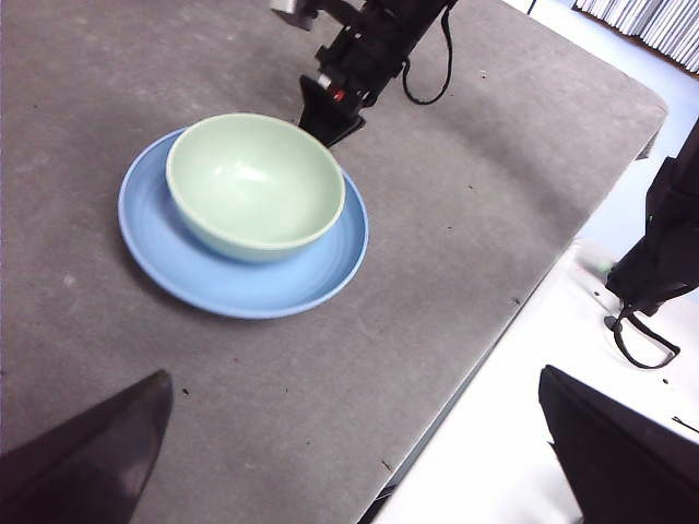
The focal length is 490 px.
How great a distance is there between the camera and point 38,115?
1.645ft

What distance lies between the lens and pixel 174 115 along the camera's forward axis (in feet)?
1.79

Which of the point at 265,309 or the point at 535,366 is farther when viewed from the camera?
the point at 535,366

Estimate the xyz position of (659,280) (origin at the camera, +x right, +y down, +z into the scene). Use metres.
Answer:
(0.288, 0.017, 0.478)

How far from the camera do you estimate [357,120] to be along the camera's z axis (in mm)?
507

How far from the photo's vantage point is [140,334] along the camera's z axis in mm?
383

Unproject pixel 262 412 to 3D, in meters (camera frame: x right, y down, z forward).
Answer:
(-0.071, 0.111, 0.369)

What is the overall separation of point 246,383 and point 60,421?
0.12 metres

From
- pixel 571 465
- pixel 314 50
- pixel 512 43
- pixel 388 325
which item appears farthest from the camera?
pixel 512 43

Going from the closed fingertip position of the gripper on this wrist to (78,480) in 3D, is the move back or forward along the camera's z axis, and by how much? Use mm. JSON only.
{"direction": "back", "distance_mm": 36}

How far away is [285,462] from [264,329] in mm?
107

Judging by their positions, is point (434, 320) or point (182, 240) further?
point (434, 320)

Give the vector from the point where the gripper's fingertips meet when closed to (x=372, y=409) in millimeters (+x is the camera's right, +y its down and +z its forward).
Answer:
(11, 86, 267)

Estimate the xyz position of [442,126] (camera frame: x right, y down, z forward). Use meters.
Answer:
(0.112, -0.180, 0.653)

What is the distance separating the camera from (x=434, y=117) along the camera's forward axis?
661 mm

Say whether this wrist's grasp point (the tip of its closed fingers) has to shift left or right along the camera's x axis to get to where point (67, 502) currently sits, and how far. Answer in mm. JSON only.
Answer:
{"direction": "left", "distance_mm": 51}

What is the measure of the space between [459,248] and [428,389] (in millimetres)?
169

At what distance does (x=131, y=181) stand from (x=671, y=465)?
41.7cm

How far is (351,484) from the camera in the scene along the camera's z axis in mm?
353

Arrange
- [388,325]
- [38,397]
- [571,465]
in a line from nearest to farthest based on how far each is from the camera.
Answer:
[571,465], [38,397], [388,325]

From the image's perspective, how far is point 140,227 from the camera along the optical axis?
0.40m

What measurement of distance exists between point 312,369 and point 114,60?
446 millimetres

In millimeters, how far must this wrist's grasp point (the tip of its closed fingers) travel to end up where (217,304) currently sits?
281

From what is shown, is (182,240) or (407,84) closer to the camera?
(182,240)

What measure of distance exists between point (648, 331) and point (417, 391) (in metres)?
0.27

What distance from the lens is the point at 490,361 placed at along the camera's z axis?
1.461ft

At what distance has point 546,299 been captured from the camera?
0.50 meters
